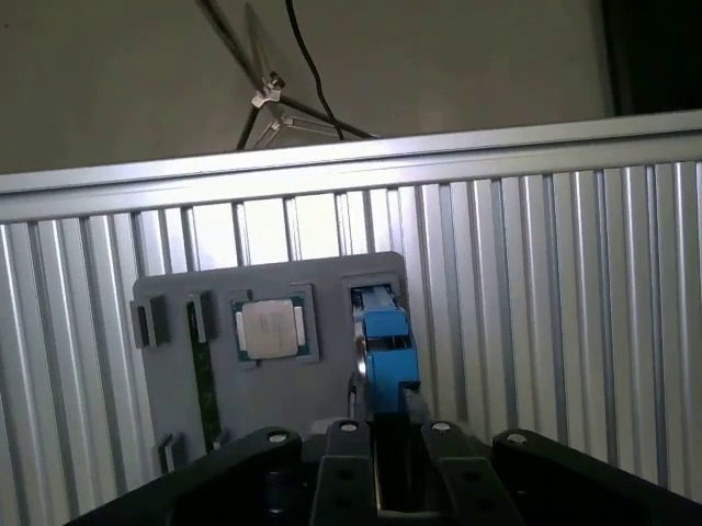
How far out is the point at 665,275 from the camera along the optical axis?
13.42 inches

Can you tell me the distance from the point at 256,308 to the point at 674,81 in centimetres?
122.4

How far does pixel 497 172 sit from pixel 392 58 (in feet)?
3.042

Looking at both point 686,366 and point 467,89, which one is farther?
point 467,89

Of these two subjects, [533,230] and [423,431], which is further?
[533,230]

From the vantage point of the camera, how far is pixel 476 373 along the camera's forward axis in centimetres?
34.0

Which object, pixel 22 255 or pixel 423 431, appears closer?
pixel 423 431

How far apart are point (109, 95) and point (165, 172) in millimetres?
1015

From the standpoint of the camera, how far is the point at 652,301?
343 millimetres

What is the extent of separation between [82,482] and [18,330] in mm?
130

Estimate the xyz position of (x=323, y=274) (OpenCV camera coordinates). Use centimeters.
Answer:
(-2.0, 0.4, 32.2)

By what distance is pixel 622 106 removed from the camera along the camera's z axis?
1.081m

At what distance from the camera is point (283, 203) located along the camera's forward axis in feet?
1.098

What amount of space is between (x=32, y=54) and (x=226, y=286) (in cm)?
124.9

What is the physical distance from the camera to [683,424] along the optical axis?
0.344 m

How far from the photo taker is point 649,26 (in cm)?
105.3

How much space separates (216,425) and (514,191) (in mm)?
291

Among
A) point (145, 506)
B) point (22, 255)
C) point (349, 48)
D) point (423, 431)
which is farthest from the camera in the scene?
point (349, 48)

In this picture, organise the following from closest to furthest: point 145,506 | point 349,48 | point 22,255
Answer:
point 145,506
point 22,255
point 349,48

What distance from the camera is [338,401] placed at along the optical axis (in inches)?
13.03

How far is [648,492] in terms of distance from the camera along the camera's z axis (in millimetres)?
84

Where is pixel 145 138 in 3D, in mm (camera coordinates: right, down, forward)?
(-537, -342, 1129)

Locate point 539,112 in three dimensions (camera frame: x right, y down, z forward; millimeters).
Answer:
(496, -414, 1136)
